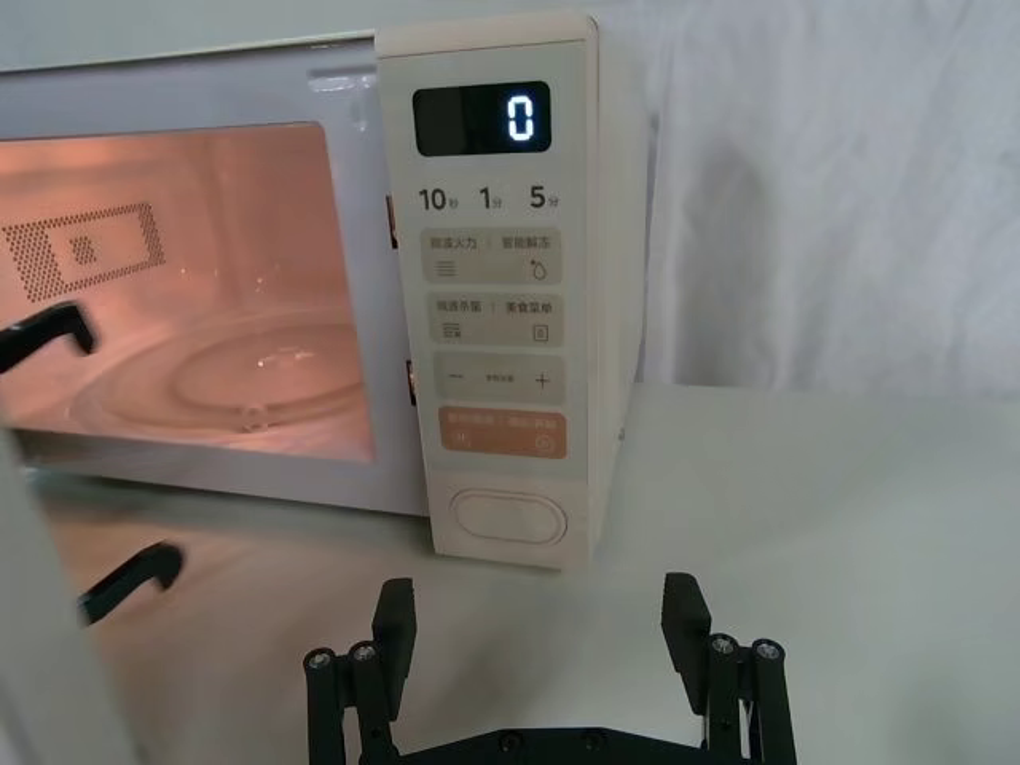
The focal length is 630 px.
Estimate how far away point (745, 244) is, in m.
0.559
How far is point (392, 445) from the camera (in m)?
0.303
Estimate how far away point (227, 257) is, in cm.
60.8
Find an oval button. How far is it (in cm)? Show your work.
Position in the image: (504, 517)
Opposite edges: (452, 509), (566, 524)
Apparent size = √((566 − 452)² + (524 − 509)²) = 115 px
Actual size ≈ 5.6 cm
Depth = focal length × actual size / apparent size = 630 × 5.6 / 115 = 30.7 cm
